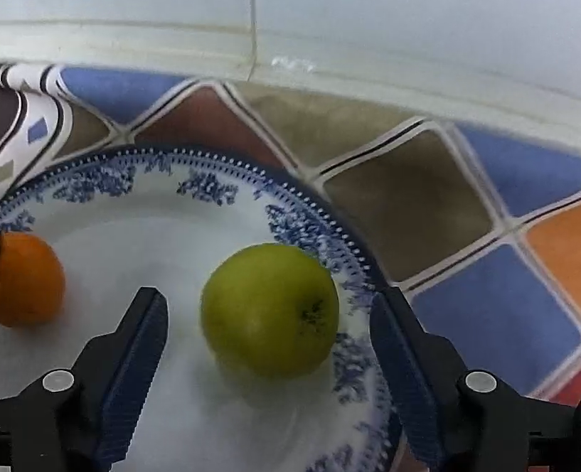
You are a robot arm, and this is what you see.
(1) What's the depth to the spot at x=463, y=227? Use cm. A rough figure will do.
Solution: 21
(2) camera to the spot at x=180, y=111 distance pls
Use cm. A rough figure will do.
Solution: 21
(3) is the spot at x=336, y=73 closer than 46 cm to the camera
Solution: Yes.
